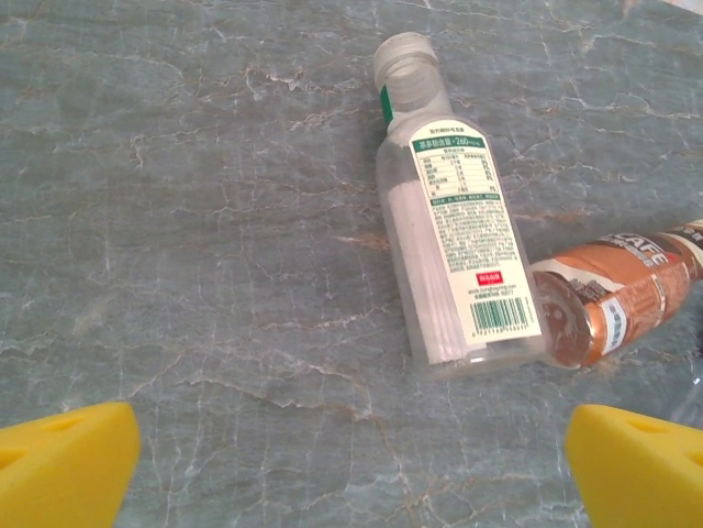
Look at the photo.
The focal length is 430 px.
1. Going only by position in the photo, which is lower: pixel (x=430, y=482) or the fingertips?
pixel (x=430, y=482)
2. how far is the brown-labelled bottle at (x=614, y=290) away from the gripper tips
7 inches
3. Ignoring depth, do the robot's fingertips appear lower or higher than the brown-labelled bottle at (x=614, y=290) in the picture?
lower
